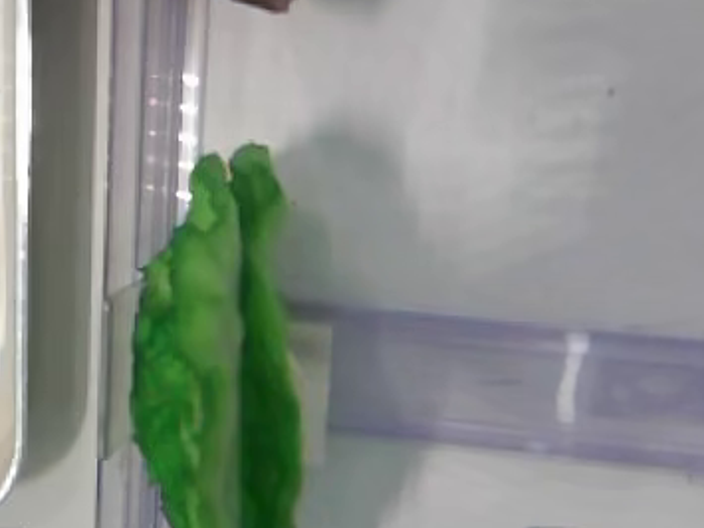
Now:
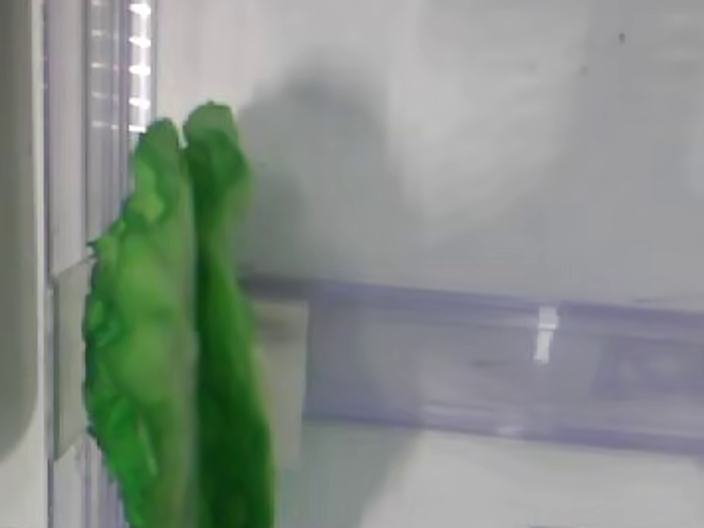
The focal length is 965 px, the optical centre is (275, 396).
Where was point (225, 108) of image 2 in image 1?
[264, 148]
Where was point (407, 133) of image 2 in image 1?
[423, 177]
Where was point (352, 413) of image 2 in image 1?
[371, 427]
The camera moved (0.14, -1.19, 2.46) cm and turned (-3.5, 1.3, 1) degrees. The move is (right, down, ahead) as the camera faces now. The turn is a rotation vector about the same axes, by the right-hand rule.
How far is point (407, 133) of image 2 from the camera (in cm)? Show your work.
Same point in image 1: (423, 177)
Lens distortion: small
With the camera's turn undone = (423, 177) rotated by (3.5, -1.3, -1) degrees = (398, 112)
Shift in y = 112 - 133 = -21 px
Pixels from centre = 112 - 396 = -284 px
Depth = (focal length * move down - pixels from centre * move ahead) / shift = (965 * (-1.19) - (-284) * 2.46) / (-21) = (-1148.35 - (-698.64)) / (-21) = -449.71 / (-21) = 21.4 cm
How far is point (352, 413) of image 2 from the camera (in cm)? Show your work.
Same point in image 1: (371, 427)
Lens distortion: small
With the camera's turn undone = (371, 427) rotated by (3.5, -1.3, -1) degrees = (349, 367)
Shift in y = 367 - 413 = -46 px
Pixels from centre = 367 - 396 = -29 px
Depth = (focal length * move down - pixels from centre * move ahead) / shift = (965 * (-1.19) - (-29) * 2.46) / (-46) = (-1148.35 - (-71.34)) / (-46) = -1077.01 / (-46) = 23.4 cm
